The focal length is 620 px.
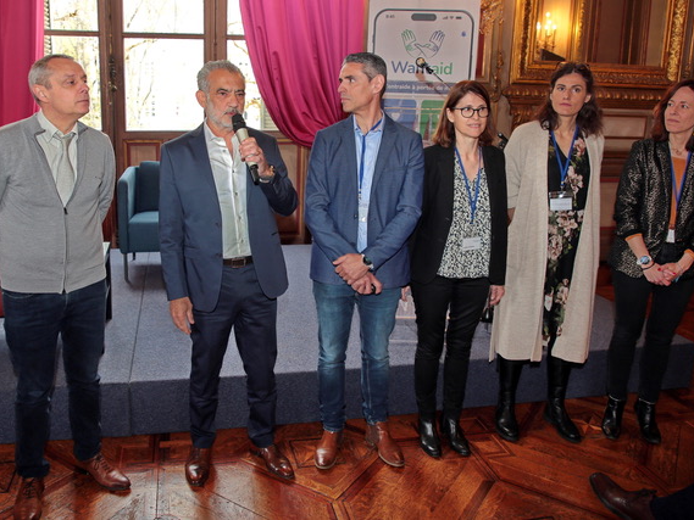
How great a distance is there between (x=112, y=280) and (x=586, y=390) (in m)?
3.18

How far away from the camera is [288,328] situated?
11.2ft

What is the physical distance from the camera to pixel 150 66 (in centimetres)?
545

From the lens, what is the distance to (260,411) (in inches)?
95.3

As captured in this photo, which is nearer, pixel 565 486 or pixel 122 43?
pixel 565 486

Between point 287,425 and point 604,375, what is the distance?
5.56ft

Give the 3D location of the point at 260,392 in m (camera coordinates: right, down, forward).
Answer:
(-0.34, 0.51, 2.39)

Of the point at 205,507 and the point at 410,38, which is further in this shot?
the point at 410,38

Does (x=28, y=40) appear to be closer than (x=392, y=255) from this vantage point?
No

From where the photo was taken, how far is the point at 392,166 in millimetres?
2307

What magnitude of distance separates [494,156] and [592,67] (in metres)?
4.03

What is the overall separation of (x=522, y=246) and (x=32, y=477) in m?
2.08

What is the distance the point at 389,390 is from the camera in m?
2.96

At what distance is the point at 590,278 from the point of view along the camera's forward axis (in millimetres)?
2638

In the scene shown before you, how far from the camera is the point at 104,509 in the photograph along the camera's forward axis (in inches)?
88.4

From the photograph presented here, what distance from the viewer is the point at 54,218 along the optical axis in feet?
6.61

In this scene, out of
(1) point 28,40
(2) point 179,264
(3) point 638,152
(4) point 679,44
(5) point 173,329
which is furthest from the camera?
(4) point 679,44

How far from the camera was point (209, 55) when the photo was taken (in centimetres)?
549

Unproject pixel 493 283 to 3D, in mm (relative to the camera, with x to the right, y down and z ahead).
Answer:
(589, 93, 2491)

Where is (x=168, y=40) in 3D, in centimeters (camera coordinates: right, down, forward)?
(-157, -193, 544)

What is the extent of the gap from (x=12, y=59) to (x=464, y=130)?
4080 millimetres

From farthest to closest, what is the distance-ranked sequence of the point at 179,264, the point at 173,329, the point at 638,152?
the point at 173,329 → the point at 638,152 → the point at 179,264

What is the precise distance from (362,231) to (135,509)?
1314mm
